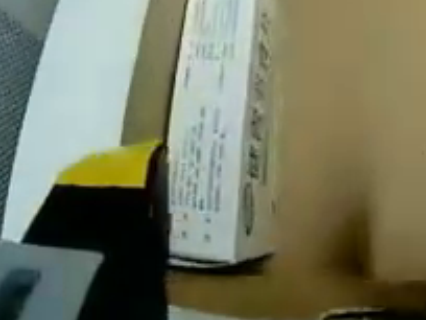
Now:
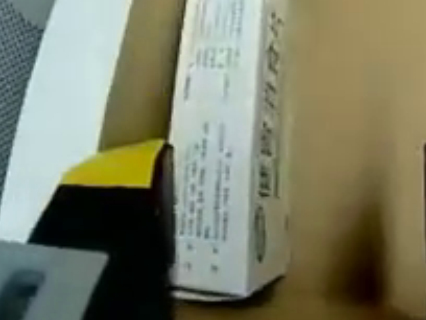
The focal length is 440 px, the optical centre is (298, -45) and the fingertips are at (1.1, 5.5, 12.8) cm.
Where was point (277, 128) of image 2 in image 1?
[266, 117]
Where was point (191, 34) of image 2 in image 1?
[191, 29]
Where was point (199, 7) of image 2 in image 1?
[198, 6]
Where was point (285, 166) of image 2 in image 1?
[273, 151]
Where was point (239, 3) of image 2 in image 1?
[234, 4]
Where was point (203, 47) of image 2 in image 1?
[202, 41]
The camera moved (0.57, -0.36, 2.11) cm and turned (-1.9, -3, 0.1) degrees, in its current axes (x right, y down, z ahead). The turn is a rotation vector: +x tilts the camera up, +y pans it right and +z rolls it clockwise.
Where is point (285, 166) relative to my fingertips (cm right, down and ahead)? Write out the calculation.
Same point in image 1: (273, 151)
Lens distortion: too large to triangulate
Depth ≈ 16.0 cm
Right of the camera ≈ -0.5 cm
Down from the camera ≈ 8.4 cm
Offset = (right, down, depth) - fingertips = (-0.5, 8.4, 16.0) - (1.1, 5.5, 12.8) = (-1.6, 2.9, 3.2) cm
If I closed now, would that point be between the fingertips? no
